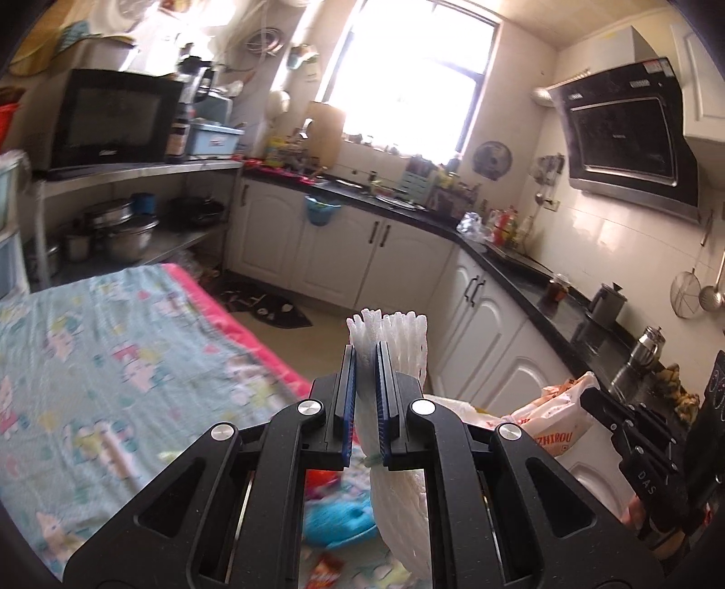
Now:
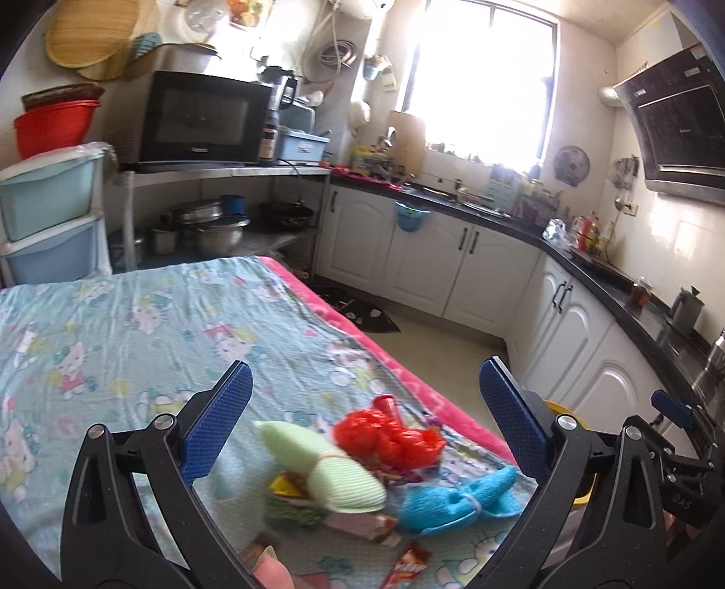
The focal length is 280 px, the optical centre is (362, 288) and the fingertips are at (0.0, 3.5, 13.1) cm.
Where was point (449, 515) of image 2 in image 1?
[350, 530]
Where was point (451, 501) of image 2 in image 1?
[352, 516]
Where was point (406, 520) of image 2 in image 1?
[310, 536]
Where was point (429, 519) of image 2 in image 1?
[332, 535]
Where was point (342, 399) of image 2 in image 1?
[241, 419]
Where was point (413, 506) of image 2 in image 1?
[314, 523]
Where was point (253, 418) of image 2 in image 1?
[163, 444]
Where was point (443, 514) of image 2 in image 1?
[344, 530]
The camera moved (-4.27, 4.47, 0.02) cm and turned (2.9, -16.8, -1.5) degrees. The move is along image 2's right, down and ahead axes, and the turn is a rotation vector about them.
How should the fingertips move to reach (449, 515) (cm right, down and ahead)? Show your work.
In image 1: (350, 530)
Lens distortion: too large to triangulate
Depth by eye: about 19.0 cm
Right of the camera: about 8.3 cm
Down from the camera: about 21.5 cm
Offset = (right, down, depth) - fingertips = (8.3, 21.5, 19.0) - (0.0, 3.5, 13.1) = (8.3, 18.0, 5.9) cm
Between the fingers? no
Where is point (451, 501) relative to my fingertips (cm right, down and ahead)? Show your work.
In image 1: (352, 516)
Lens distortion: too large to triangulate
Depth by eye: about 20.9 cm
Right of the camera: about 8.9 cm
Down from the camera: about 21.4 cm
Offset = (right, down, depth) - fingertips = (8.9, 21.4, 20.9) - (0.0, 3.5, 13.1) = (8.9, 17.9, 7.8) cm
Between the fingers? no
